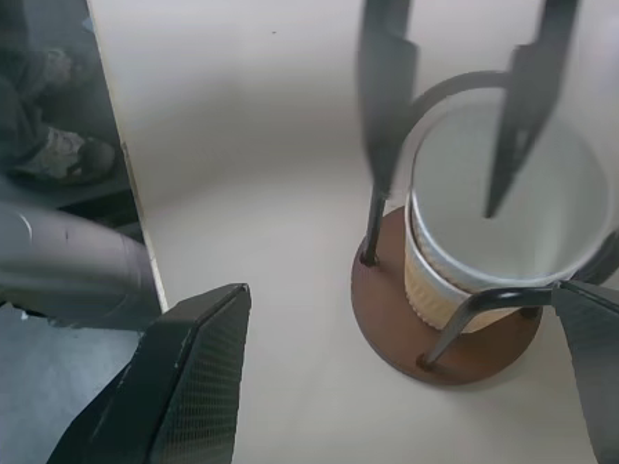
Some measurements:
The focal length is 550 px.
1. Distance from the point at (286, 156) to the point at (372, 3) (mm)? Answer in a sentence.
From the point at (372, 3) to the point at (286, 156) it is 170 millimetres.
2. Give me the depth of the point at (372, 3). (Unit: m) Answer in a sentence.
The depth of the point at (372, 3) is 0.17 metres.
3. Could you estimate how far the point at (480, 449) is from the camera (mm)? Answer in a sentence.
From the viewpoint of this photo, the point at (480, 449) is 264 millimetres away.
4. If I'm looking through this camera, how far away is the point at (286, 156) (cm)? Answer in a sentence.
Seen from the camera, the point at (286, 156) lies at a depth of 34 centimetres.
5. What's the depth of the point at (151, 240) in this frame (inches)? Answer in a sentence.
Measured from the camera, the point at (151, 240) is 13 inches away.
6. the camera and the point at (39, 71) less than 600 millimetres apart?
No.
